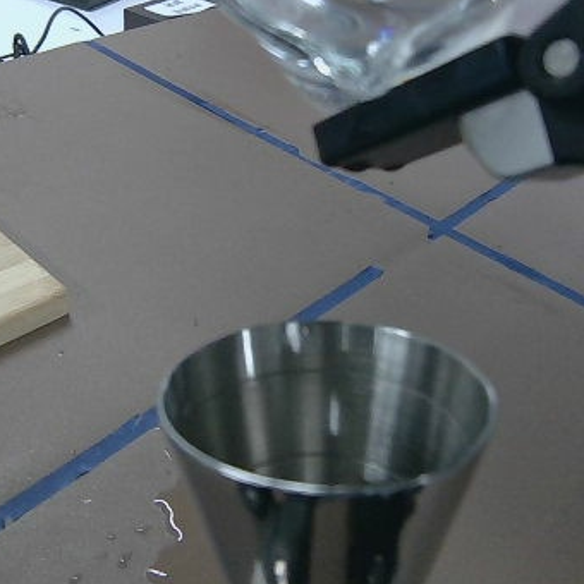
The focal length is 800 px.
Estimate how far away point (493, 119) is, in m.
0.140
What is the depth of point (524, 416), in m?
0.399
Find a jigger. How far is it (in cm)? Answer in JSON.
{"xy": [330, 440], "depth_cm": 15.9}
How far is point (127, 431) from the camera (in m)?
0.369
